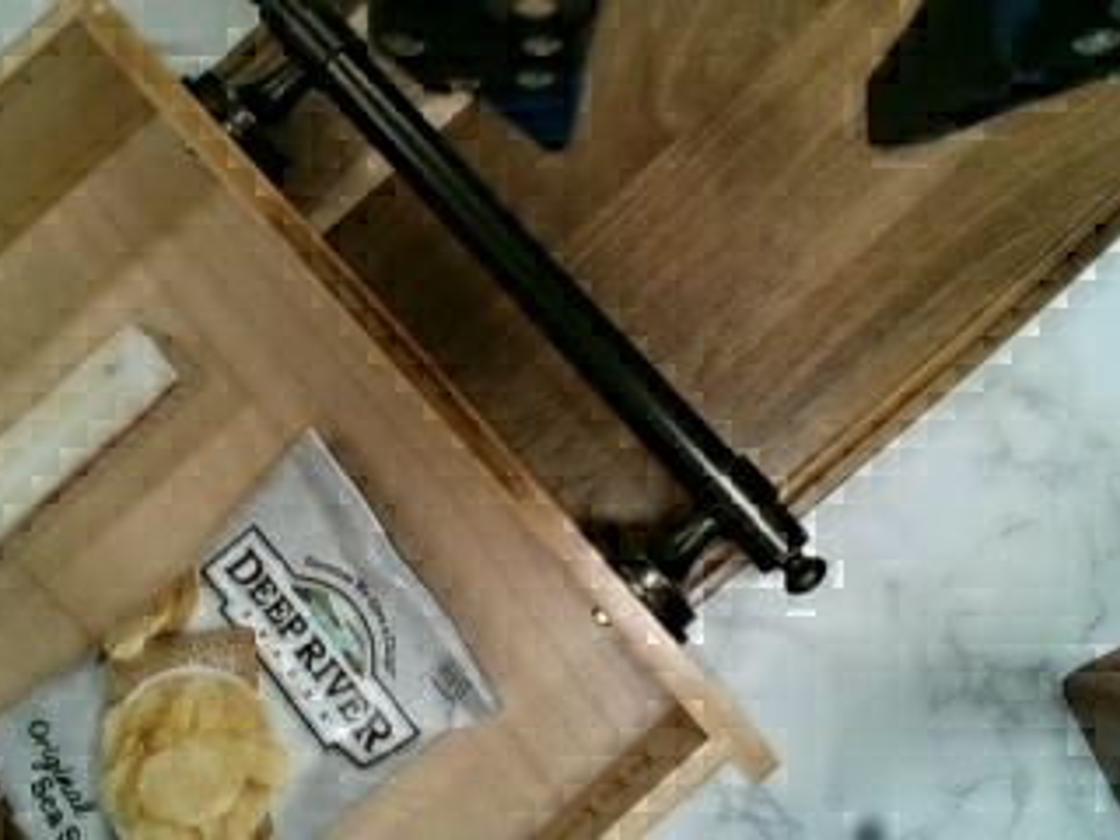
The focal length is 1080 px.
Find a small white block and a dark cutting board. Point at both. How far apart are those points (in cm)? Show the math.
Small white block: pixel (50, 446), depth ≈ 41.8 cm
Dark cutting board: pixel (838, 264), depth ≈ 43.9 cm
Gap in the image plane ≈ 31.9 cm
Depth gap = 43.9 - 41.8 = 2.1 cm
Total distance = √(gap in the image plane² + depth gap²) = √(31.9² + 2.1²) = 32.0 cm
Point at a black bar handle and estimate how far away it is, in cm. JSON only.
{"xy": [540, 299], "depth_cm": 38.0}
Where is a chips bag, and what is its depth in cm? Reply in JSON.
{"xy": [260, 684], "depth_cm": 39.8}
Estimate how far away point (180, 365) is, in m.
0.449
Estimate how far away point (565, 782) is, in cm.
41.8
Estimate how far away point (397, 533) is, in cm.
43.2
